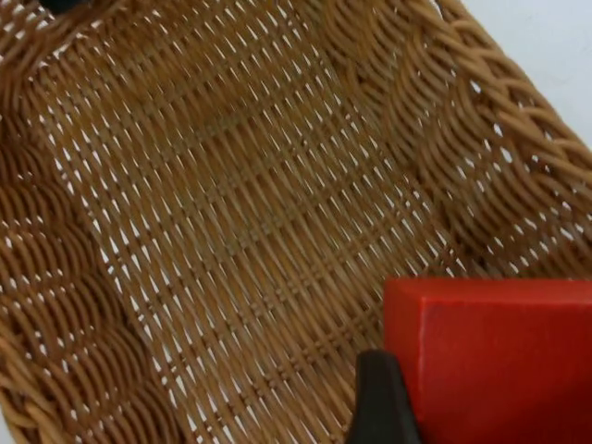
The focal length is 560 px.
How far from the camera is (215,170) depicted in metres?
0.273

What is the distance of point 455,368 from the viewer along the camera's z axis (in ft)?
0.360

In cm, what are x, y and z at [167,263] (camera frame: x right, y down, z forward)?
(-5.9, 1.2, 26.2)

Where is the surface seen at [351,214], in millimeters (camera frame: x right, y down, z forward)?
(27, -11, 265)

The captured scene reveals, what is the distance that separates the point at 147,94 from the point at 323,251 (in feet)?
0.392

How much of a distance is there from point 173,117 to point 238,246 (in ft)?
0.245

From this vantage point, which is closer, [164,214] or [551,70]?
[164,214]

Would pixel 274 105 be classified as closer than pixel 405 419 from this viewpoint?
No

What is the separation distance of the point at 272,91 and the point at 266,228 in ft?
0.236

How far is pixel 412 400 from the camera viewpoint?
11.2 cm

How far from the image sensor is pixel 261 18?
0.961ft

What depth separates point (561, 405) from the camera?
0.363 feet

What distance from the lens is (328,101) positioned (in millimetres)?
280

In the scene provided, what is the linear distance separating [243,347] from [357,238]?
72 mm

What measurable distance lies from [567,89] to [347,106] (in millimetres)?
154

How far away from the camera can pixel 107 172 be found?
275mm

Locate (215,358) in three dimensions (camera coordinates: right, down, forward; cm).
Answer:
(-3.5, 5.3, 24.9)

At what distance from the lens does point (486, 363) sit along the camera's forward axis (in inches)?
4.35

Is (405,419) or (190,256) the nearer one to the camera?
(405,419)

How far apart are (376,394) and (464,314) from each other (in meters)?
0.027

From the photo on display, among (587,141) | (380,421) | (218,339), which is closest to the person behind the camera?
(380,421)

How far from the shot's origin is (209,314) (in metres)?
0.254

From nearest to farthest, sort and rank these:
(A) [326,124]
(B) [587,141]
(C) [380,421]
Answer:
(C) [380,421] → (A) [326,124] → (B) [587,141]
